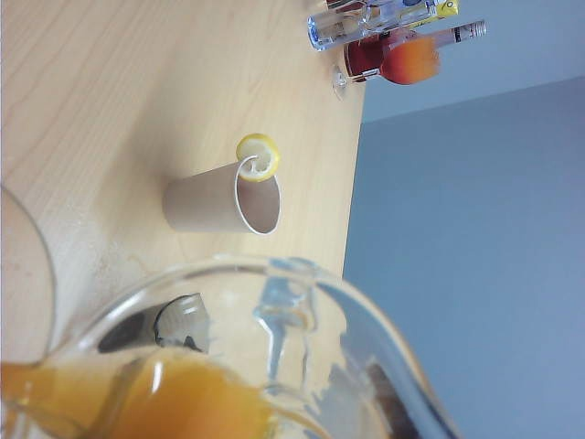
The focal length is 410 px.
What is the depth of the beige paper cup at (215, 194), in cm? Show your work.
Real size ≈ 11.0 cm
Opposite edges: (165, 192), (280, 197)
Apparent size = √((280 - 165)² + (197 - 192)²) = 115 px
Depth = focal length · real size / apparent size = 410 · 11.0 / 115 = 39.2 cm
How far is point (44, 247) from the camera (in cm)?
29.3
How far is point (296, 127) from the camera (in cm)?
67.3
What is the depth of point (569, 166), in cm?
187.2
